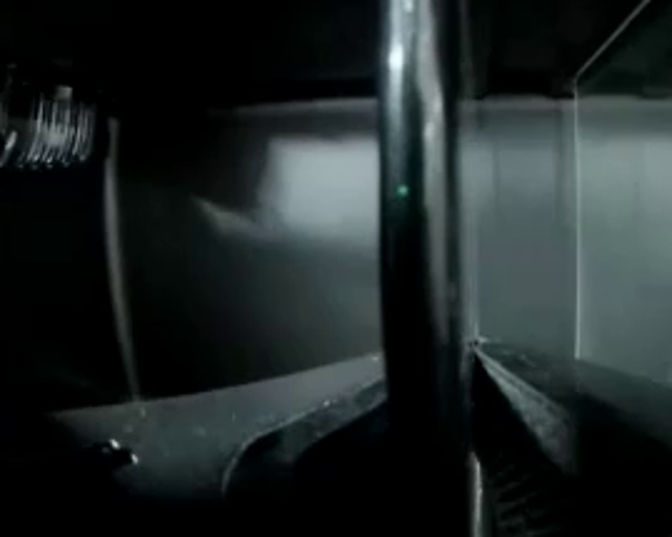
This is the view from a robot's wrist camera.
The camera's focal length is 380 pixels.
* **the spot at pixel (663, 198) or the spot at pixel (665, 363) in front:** The spot at pixel (663, 198).
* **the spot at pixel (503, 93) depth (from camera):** 21.2 centimetres.
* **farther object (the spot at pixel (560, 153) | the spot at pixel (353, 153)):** The spot at pixel (353, 153).
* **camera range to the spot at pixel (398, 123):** 6.0 centimetres.
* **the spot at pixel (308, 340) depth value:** 30.7 centimetres.
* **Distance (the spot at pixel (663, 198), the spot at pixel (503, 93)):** 13.8 centimetres.
